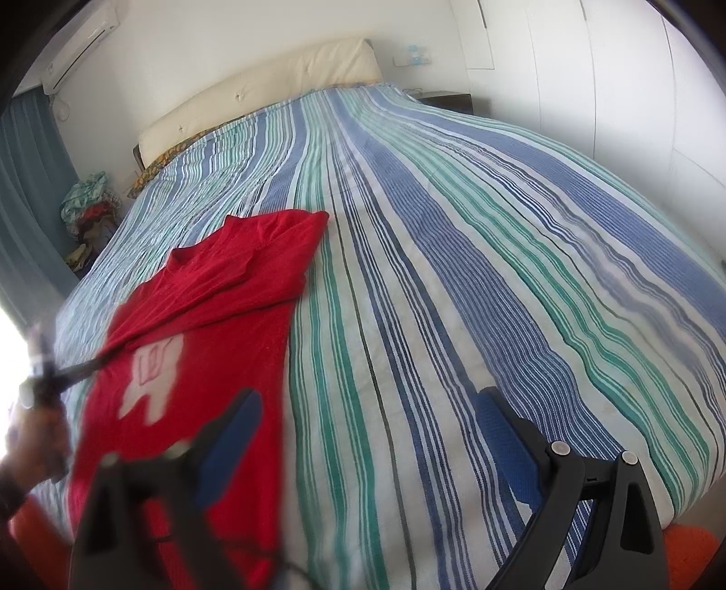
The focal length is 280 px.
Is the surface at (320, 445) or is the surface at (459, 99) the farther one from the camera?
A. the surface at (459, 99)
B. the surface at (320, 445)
A. the surface at (459, 99)

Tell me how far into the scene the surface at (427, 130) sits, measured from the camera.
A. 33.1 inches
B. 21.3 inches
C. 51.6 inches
B. 21.3 inches

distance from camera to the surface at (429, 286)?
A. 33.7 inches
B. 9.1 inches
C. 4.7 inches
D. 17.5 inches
B. 9.1 inches

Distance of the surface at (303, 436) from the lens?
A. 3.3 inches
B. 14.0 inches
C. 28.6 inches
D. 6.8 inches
D. 6.8 inches

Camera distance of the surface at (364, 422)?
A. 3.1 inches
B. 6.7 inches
B. 6.7 inches

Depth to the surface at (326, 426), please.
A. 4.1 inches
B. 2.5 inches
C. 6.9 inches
C. 6.9 inches

